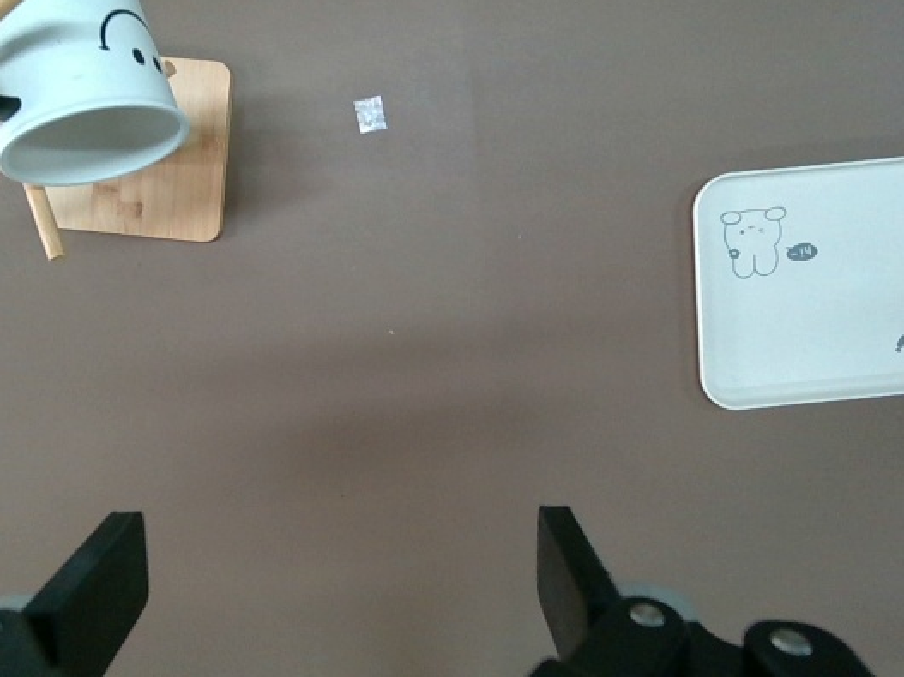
TCP approach distance the cup at (76, 79): 152 millimetres
in-plane offset from the gripper's centerline to the cup at (76, 79): 134 millimetres to the left, then 138 millimetres up
